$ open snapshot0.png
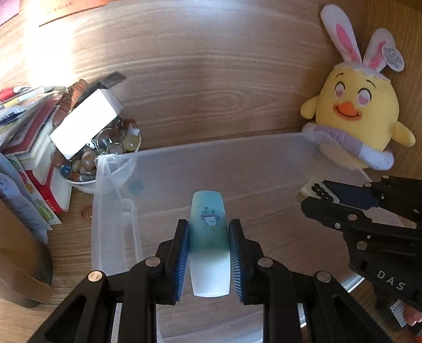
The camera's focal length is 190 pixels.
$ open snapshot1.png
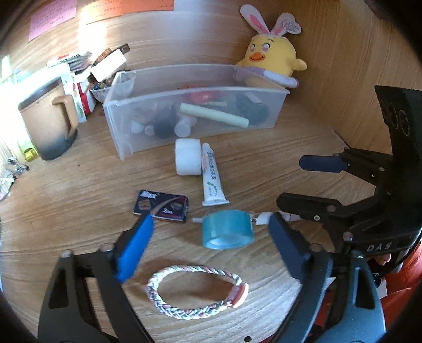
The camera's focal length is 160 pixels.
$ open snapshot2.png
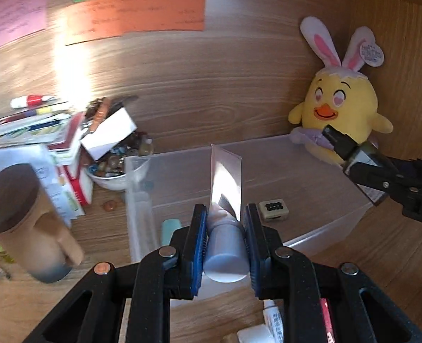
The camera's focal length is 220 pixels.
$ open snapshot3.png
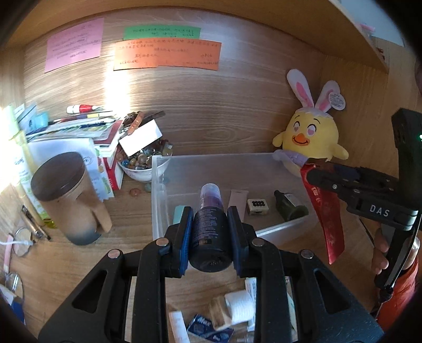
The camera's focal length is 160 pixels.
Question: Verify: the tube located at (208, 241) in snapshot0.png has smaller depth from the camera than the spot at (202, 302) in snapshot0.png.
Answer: Yes.

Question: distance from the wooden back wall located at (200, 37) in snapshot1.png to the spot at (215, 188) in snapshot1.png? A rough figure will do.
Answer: 39 centimeters.

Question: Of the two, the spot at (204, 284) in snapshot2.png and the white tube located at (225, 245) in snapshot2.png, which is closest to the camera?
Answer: The white tube located at (225, 245) in snapshot2.png.

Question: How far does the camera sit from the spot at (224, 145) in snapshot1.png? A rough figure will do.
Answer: 22 centimeters.

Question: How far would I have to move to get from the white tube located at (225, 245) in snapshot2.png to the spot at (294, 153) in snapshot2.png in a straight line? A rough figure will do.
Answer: 28 centimeters.

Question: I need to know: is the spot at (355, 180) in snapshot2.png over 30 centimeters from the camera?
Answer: No.

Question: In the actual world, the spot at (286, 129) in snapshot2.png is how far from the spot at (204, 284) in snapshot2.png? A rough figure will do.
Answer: 38 centimeters.

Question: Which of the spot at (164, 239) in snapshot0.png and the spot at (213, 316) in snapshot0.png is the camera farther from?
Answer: The spot at (164, 239) in snapshot0.png.

